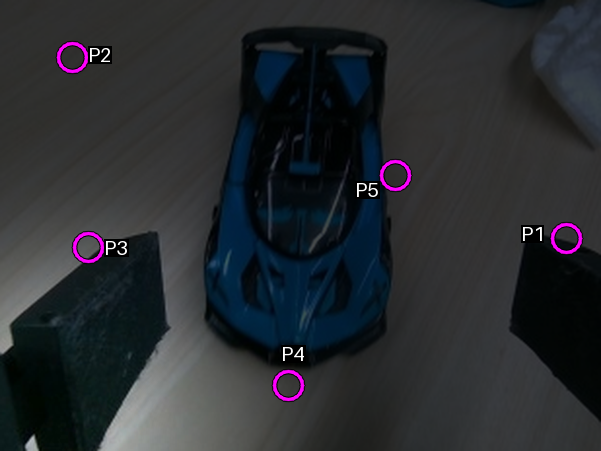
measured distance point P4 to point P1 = 13.4 centimetres
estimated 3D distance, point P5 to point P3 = 13.9 centimetres
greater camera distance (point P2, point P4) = point P2
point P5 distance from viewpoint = 19.8 centimetres
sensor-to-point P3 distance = 17.8 centimetres
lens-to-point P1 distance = 18.1 centimetres
